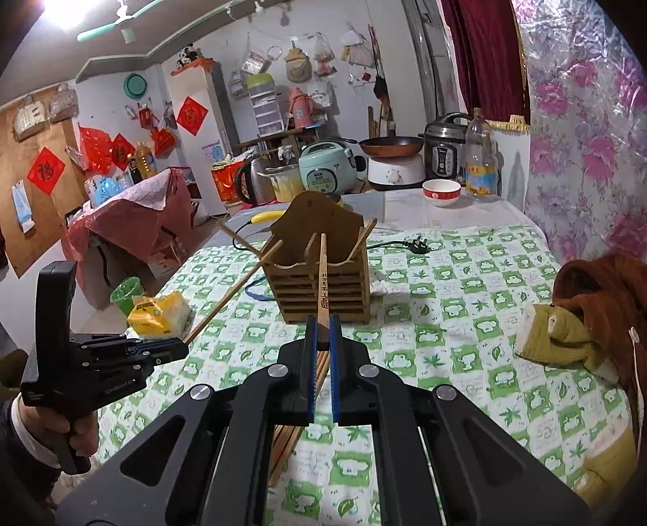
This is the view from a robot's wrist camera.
Pixel (155, 103) is how far from the camera? Tell me briefly.
Answer: Around 6.8 ft.
What depth would a depth sensor at the camera report for pixel (239, 90)? Tell me briefly.
Answer: It's about 6.8 ft away.
What is the direct line distance between pixel (374, 216) and pixel (524, 357)? Tell me briefly.
Answer: I'd say 1.8 ft.
